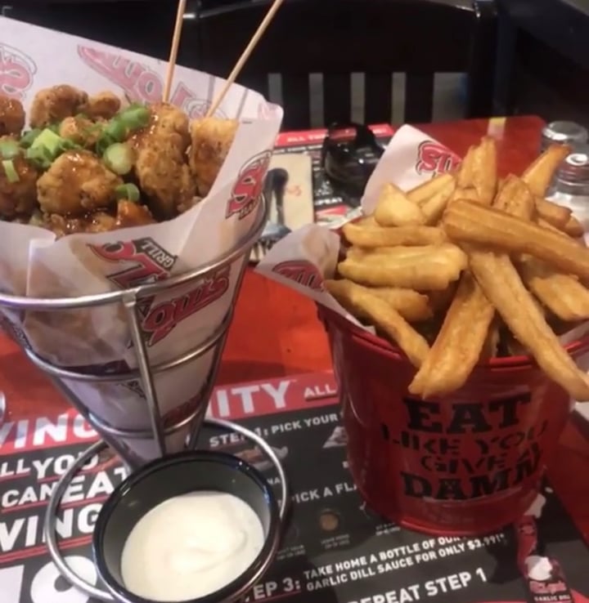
Estimate the distance that separates the black sunglasses on table at x=349, y=158 and the crinkle cut fry at x=456, y=342. I need it in centimetres. Number only.
Answer:
41.1
depth of the french fry at x=405, y=268
I need it in centimetres. Number only.
Answer:
62.4
